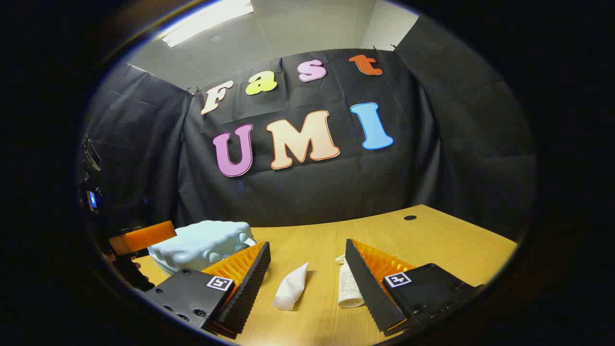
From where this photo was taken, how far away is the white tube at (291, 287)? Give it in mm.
~235 millimetres
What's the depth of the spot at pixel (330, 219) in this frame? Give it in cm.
~76.5 centimetres
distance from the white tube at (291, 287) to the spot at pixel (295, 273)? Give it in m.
~0.055 metres
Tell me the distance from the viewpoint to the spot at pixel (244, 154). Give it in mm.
~870 millimetres
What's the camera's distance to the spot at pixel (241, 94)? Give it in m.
~0.916 metres
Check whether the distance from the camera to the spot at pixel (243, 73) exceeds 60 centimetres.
Yes
